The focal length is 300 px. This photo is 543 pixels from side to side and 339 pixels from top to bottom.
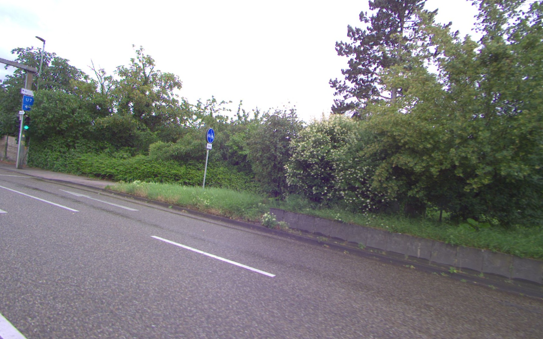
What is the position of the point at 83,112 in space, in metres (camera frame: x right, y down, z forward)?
(-12.56, -3.68, 20.12)

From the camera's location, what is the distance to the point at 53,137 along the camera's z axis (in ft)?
64.7

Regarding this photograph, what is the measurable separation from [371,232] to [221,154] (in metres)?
12.6

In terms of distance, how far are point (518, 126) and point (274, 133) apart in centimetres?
685

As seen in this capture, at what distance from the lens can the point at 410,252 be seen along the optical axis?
737 cm

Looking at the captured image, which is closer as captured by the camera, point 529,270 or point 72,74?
point 529,270

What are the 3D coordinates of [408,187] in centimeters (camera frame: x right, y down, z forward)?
(371, 48, 824)

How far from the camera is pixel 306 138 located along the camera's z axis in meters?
9.95

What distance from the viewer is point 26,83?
66.1 ft

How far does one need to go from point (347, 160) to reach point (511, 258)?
13.9ft

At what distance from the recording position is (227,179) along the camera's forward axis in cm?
1785

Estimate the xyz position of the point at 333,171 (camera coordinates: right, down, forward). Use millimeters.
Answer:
(1969, 49, 9664)

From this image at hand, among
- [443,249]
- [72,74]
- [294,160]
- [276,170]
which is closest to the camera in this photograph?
[443,249]

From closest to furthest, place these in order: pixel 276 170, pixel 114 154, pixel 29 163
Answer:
pixel 276 170
pixel 114 154
pixel 29 163

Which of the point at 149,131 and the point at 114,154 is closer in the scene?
the point at 114,154

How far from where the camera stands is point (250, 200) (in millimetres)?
10597

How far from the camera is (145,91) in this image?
19909mm

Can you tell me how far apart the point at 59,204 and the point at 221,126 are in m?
14.2

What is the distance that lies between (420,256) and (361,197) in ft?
6.65

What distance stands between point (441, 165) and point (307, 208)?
409 cm

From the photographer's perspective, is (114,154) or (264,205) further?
(114,154)

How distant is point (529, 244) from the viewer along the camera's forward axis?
6.53 meters

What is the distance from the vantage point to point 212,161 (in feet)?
59.0
